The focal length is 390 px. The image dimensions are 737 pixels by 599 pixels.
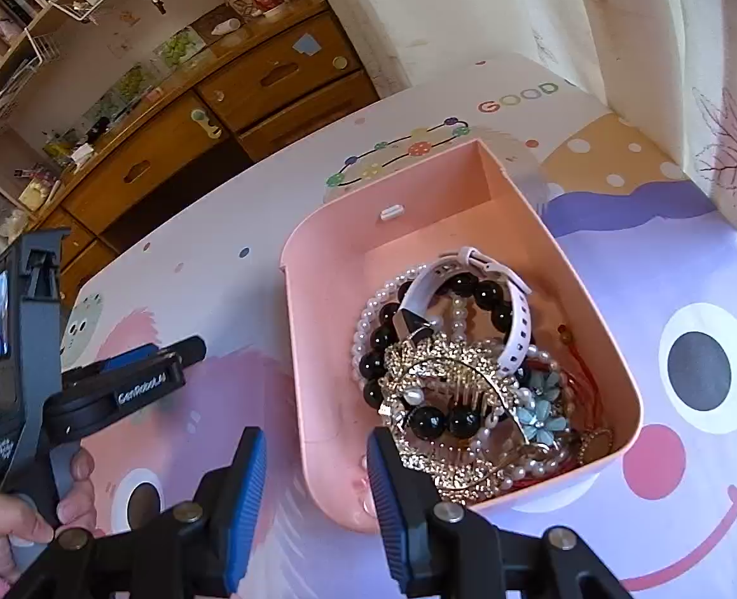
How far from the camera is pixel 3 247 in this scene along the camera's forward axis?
0.877m

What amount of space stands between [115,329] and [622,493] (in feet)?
1.460

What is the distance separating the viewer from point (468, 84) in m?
0.337

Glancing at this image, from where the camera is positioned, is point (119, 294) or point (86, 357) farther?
point (119, 294)

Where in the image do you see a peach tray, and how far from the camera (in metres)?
(314,355), 0.185 metres

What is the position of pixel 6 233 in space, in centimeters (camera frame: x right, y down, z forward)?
(-111.1, -24.9, 80.8)

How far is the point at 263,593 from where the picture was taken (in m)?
0.153

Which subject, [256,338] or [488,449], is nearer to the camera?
[488,449]

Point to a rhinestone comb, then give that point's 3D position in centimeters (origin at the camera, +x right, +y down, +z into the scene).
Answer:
(447, 381), at (3.2, 3.2, 15.0)

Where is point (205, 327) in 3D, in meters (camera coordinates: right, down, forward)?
(-0.127, 0.021, 0.285)

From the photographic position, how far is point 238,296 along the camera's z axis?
0.289 metres

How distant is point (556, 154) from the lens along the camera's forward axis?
0.798 feet

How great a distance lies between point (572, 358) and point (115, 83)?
1.507m

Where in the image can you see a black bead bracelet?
(380, 343)

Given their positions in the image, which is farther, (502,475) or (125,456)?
(125,456)

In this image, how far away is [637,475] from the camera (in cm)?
12.6

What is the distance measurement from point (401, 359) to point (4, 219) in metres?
1.448

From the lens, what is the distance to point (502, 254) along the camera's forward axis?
0.698 ft

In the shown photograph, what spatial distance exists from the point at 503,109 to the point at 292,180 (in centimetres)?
20.4

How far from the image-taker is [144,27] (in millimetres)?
895
